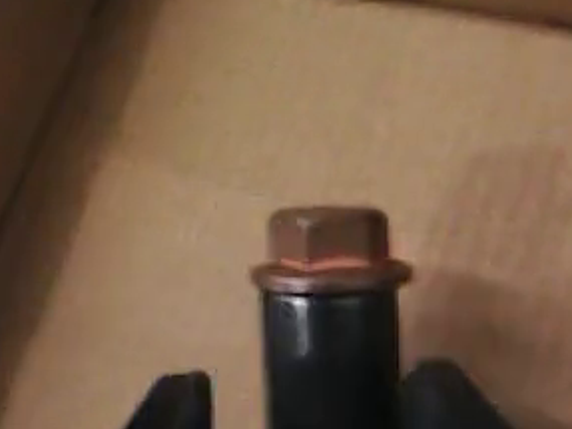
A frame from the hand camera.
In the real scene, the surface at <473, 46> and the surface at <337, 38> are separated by 1 inch, point to point.
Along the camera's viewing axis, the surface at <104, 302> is 7 inches out.
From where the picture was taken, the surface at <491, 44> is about 6 inches away.
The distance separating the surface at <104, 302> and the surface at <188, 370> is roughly 1 inch.
